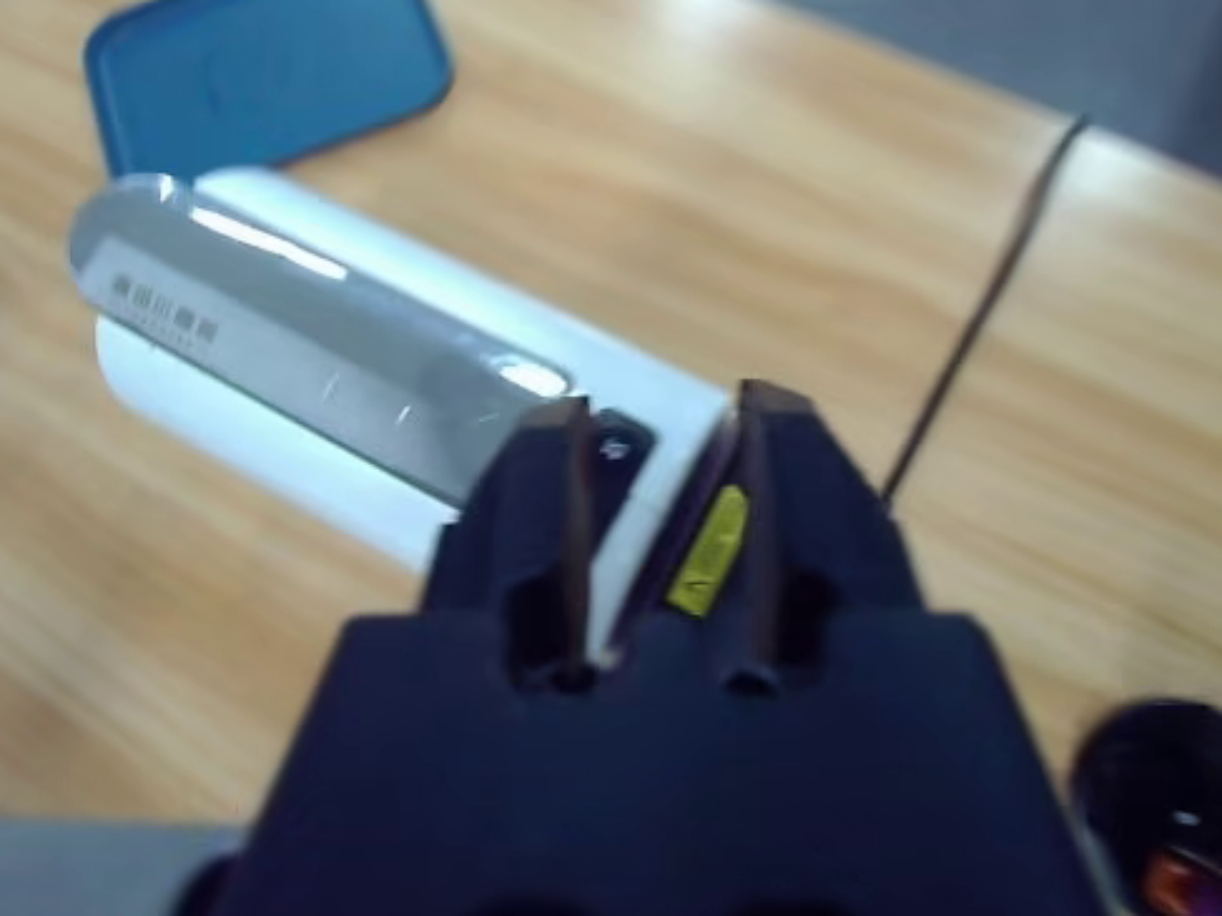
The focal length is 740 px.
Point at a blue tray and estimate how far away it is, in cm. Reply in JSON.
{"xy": [267, 53], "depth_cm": 51.8}
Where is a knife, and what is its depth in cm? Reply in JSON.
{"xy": [317, 367], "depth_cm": 22.2}
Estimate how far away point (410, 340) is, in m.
0.223
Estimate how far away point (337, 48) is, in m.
0.517
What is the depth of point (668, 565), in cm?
25.5
